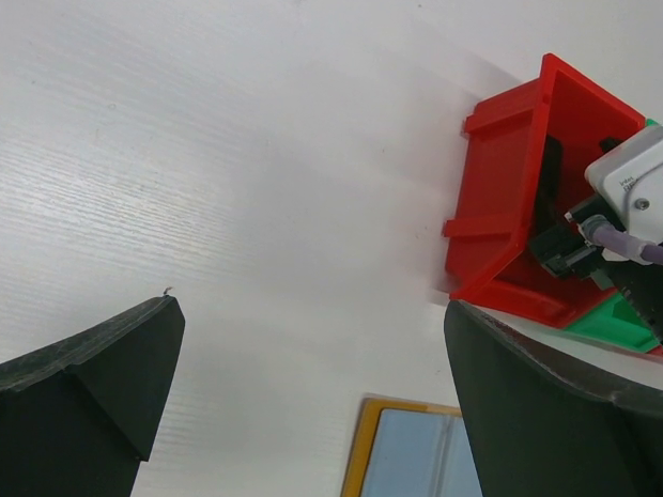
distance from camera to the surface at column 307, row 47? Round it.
13 in from the camera.
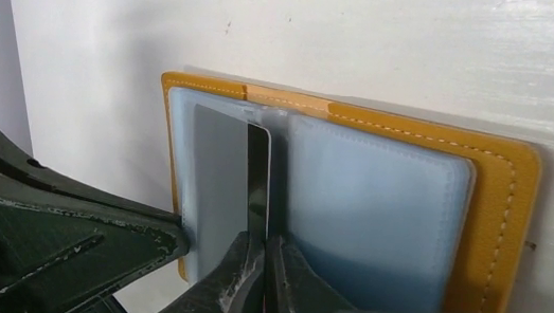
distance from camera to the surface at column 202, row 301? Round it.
3 in from the camera.
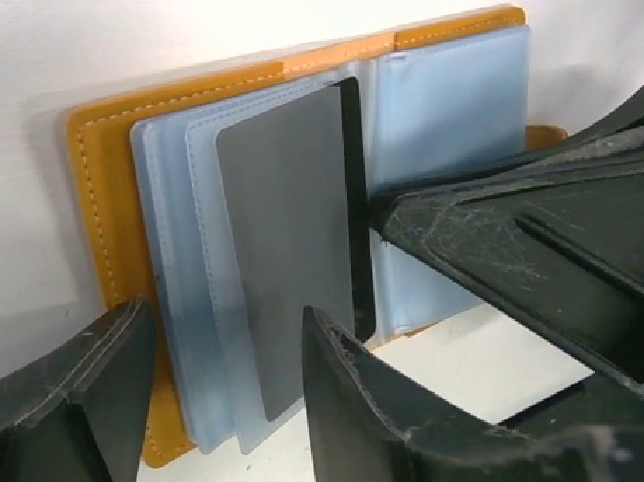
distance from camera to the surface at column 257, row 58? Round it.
6 in from the camera.
